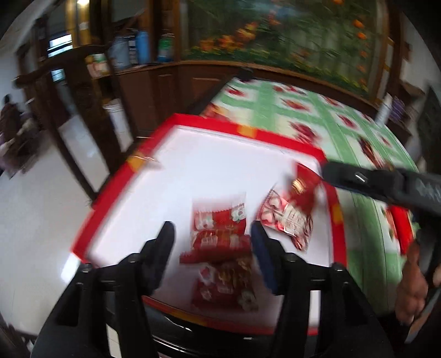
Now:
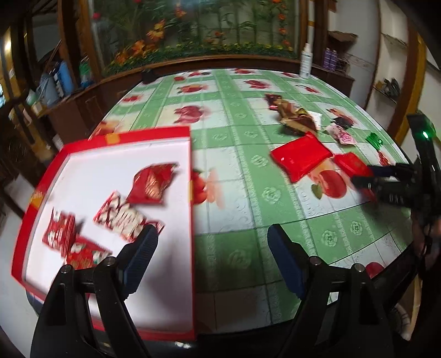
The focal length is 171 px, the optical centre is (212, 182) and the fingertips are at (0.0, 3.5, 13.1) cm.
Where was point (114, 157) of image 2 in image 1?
[241, 149]
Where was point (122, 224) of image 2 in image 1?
[292, 223]
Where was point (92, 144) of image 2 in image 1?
[214, 126]
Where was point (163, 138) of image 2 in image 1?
[299, 152]
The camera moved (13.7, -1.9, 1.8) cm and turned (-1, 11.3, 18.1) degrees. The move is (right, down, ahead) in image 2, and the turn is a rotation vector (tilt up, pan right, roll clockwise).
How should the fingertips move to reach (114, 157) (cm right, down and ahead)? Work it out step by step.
Match in image 1: (241, 149)
Lens distortion: too large to triangulate
Depth by eye ≈ 23.5 cm
Right of the camera ≈ -15.4 cm
Down from the camera ≈ -3.9 cm
From the fingertips = (right, down, depth) - fingertips = (-15.4, -3.9, 23.5) - (0.0, 3.5, 13.1) = (-15.4, -7.4, 10.4) cm
Between the fingers? no
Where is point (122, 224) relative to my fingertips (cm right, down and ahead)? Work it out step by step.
Match in image 1: (292, 223)
Lens distortion: too large to triangulate
Depth by eye ≈ 14.4 cm
Right of the camera ≈ -8.6 cm
Down from the camera ≈ 4.0 cm
From the fingertips = (right, down, depth) - fingertips = (-8.6, 4.0, 14.4) - (0.0, 3.5, 13.1) = (-8.6, 0.5, 1.3) cm
Between the fingers? no
